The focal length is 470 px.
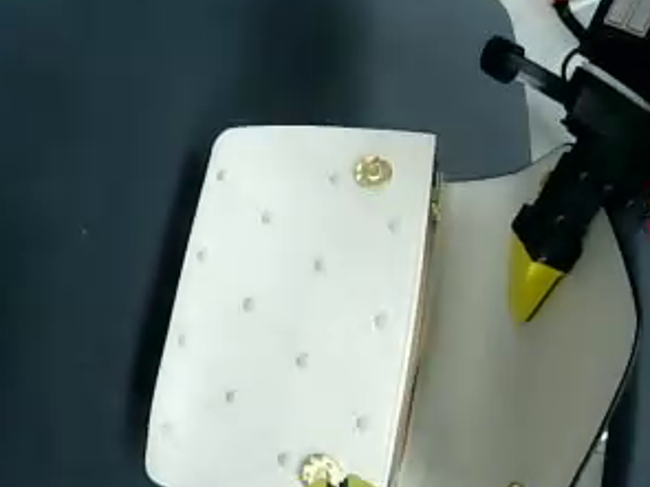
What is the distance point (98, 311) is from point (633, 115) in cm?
28.4

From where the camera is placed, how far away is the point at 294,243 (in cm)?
23.0

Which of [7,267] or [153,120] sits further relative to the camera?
[153,120]

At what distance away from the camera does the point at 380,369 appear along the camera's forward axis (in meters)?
0.200

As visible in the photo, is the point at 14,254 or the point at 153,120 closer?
the point at 14,254

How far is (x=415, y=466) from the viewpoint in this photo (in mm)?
227

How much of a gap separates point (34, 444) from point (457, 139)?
0.478 meters

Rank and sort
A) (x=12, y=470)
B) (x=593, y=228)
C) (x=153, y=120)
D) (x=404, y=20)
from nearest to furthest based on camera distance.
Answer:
(x=593, y=228), (x=12, y=470), (x=153, y=120), (x=404, y=20)

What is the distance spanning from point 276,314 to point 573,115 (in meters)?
0.157

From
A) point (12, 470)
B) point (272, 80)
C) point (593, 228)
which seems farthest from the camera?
point (272, 80)

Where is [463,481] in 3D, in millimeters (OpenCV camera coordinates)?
(68, 115, 199)

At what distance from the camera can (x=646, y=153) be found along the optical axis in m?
0.143

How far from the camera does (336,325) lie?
0.693 ft

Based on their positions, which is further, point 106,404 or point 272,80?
point 272,80

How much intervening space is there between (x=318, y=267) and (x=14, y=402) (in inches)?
7.46

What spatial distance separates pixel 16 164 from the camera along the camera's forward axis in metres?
0.237

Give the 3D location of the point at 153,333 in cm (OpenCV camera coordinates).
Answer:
(-10.6, 5.4, 27.0)

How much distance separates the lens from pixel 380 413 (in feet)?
0.634

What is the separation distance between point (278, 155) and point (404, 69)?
10.72 inches

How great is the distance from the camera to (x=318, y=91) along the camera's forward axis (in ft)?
1.267

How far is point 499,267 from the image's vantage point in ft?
0.738

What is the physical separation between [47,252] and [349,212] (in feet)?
0.579

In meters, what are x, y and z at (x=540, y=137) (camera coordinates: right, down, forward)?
(1.148, -0.598, 2.283)
